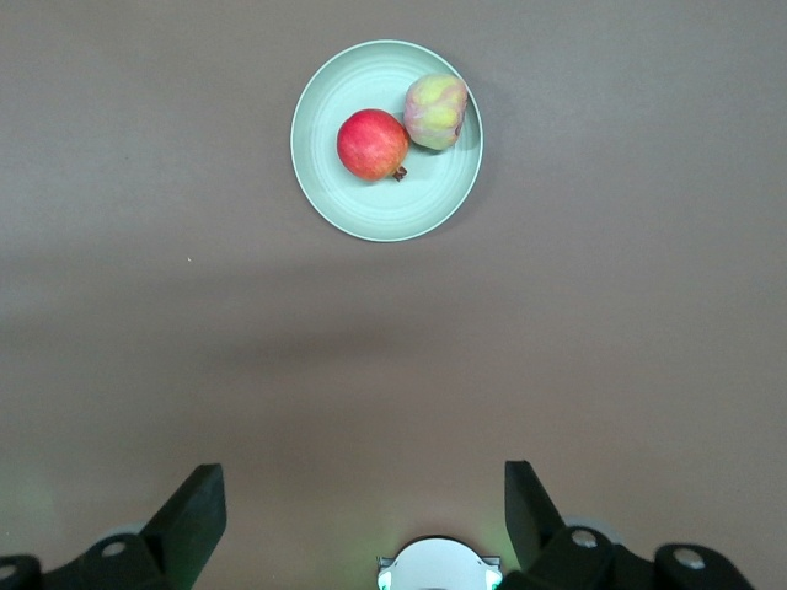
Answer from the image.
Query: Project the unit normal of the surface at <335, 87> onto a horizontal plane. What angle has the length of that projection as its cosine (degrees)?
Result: 68
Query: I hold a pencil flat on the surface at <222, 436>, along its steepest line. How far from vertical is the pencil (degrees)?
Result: 90
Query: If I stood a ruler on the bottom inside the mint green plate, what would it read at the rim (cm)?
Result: 1.7
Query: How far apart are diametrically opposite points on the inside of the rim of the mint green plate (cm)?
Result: 21.2
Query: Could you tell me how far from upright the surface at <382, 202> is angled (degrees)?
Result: 85
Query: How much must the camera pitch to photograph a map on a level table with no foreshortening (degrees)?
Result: 16
